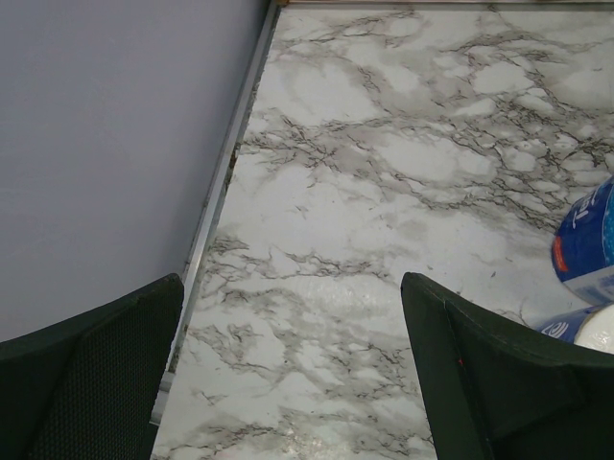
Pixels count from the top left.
Only counting the approach direction, the blue roll @ (587, 244) is forward of the fingertip plane by 8.8 cm.
Compared with the fingertips, the blue roll @ (587, 244) sits off to the side by 21.4 cm right.
